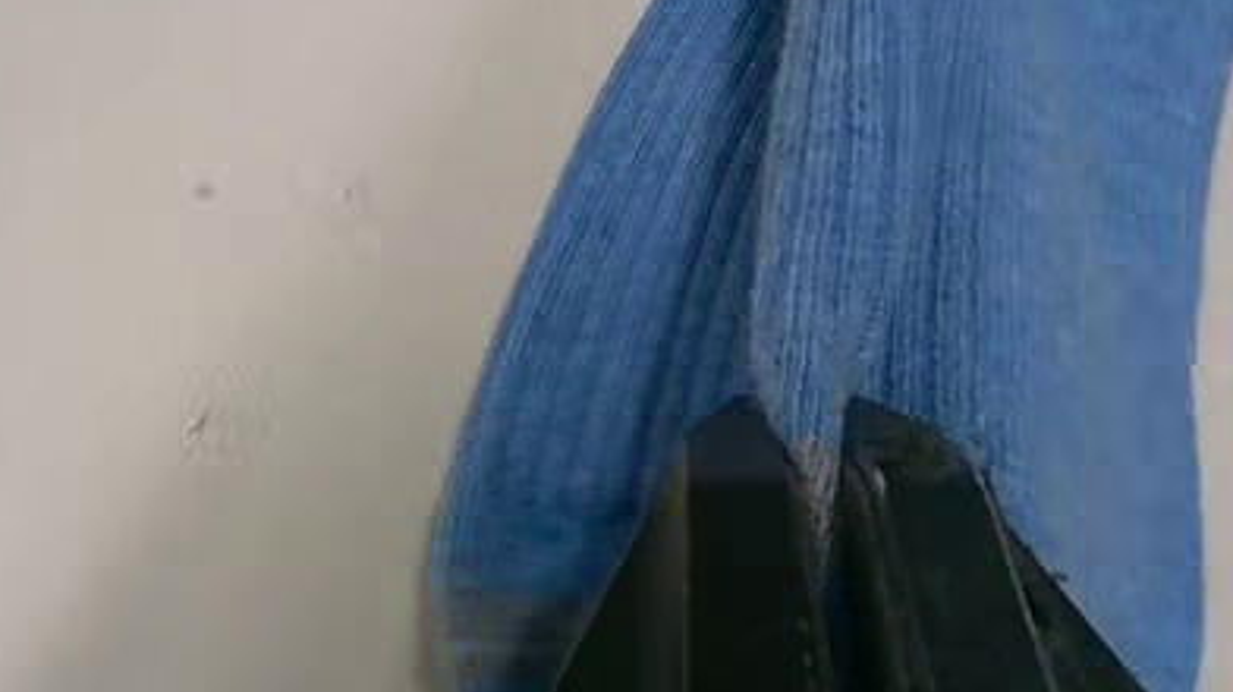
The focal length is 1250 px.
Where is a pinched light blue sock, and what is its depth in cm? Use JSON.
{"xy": [894, 155], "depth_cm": 11.4}
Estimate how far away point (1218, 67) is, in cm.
15.8
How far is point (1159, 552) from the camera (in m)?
0.123
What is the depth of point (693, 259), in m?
0.122
